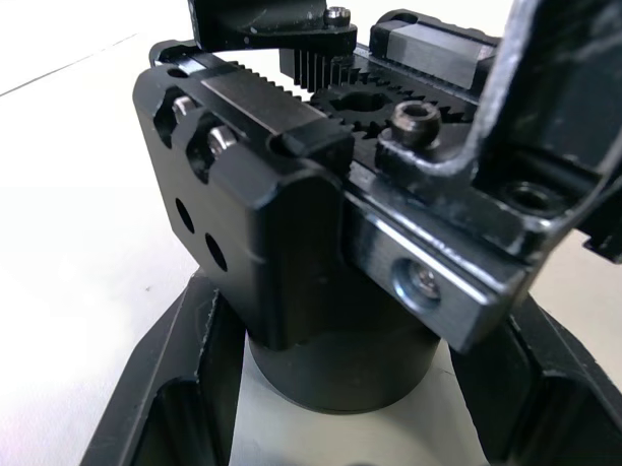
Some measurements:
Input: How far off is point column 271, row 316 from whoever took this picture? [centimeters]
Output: 5.0 centimeters
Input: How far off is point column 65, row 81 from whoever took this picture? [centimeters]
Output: 19.1 centimeters
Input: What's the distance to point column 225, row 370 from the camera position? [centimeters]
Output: 6.6 centimeters
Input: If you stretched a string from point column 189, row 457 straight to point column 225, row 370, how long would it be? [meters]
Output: 0.014 meters
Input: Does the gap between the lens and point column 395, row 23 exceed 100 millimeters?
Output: no
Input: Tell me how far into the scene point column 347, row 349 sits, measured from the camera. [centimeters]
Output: 6.6 centimeters
